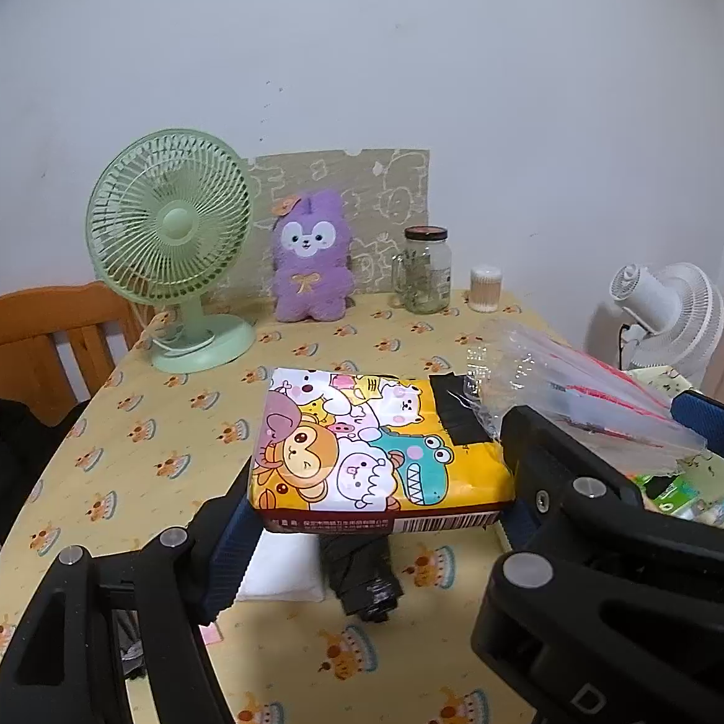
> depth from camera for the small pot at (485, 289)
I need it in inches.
25.3 in
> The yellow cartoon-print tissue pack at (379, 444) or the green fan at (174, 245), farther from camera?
the green fan
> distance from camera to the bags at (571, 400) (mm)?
107 mm
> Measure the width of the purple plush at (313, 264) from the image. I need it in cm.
12.8 cm
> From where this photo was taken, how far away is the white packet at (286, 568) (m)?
0.226 m
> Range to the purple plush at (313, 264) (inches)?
23.4 in
